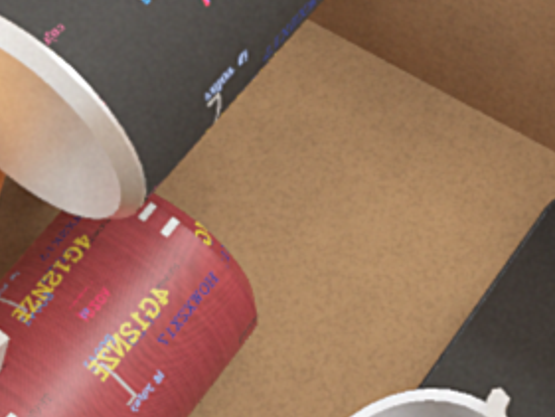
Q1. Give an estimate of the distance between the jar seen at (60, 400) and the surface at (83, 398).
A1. ~0.7 cm

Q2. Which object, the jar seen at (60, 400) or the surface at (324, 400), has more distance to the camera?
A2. the surface at (324, 400)

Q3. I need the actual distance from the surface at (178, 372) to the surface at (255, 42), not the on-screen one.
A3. ~13.3 cm

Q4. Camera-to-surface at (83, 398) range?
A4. ~47.1 cm

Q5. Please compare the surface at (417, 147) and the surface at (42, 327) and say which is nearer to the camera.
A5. the surface at (42, 327)

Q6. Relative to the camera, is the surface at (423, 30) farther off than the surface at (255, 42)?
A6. yes

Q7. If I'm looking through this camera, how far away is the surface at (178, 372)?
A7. ~49.0 cm

